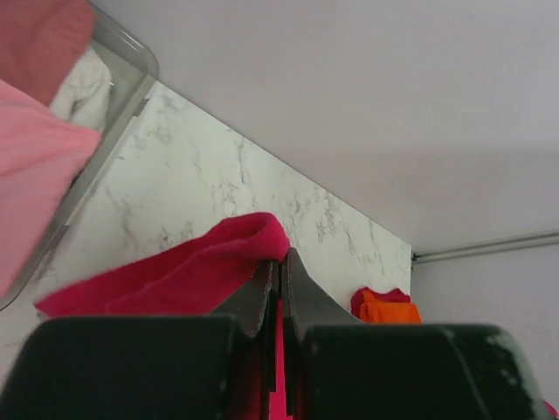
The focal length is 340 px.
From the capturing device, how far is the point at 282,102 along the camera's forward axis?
2.006ft

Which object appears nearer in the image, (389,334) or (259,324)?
(389,334)

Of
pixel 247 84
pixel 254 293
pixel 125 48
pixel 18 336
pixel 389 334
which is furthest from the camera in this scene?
pixel 247 84

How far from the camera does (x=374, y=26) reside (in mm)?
453

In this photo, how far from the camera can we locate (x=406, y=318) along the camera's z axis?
82.3cm

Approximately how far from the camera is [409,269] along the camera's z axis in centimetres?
99.4

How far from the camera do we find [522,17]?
1.338 ft

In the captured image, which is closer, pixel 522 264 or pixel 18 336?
pixel 18 336

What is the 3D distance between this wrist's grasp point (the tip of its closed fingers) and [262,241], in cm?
1.3

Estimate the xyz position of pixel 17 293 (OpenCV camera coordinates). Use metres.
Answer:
(-0.276, 0.085, 0.350)

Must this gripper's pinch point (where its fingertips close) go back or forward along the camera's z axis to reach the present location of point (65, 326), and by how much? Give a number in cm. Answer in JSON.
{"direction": "back", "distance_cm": 11.6}

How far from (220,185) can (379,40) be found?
1.185 feet

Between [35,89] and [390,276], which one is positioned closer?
[35,89]

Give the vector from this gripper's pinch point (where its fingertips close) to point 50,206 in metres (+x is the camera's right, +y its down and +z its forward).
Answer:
(-0.264, -0.024, 0.235)

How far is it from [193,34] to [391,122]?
357 millimetres

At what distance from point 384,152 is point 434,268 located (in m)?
0.51

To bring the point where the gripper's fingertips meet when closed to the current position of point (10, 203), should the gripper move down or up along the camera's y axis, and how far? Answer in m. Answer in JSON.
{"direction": "up", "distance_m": 0.027}

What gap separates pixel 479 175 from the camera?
67.8cm

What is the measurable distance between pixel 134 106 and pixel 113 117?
38mm

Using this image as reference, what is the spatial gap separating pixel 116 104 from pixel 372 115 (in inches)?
16.26

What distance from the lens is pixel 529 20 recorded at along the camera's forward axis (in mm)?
409

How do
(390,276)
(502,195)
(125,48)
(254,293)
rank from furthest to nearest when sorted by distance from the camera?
(390,276) > (502,195) > (125,48) > (254,293)

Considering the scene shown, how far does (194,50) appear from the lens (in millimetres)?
546

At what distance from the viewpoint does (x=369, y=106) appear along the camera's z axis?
578mm

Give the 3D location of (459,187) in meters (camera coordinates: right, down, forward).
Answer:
(0.375, -0.050, 0.729)

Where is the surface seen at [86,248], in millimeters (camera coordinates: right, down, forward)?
(-279, 52, 480)

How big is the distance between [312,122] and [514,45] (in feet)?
1.06
